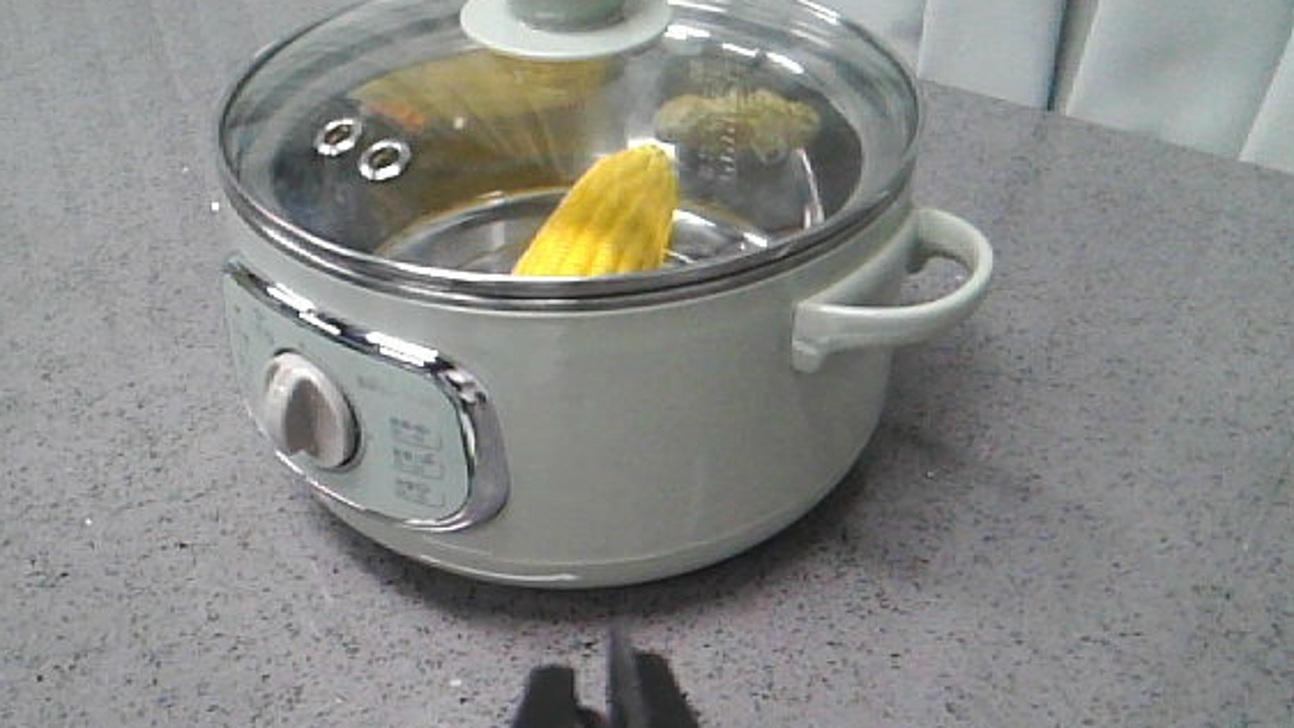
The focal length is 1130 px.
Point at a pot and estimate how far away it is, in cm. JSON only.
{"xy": [620, 429], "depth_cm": 33.6}
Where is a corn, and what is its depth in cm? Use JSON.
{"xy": [611, 224], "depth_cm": 42.7}
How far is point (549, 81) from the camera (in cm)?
36.6
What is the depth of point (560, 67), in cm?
35.9
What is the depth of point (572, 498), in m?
0.35
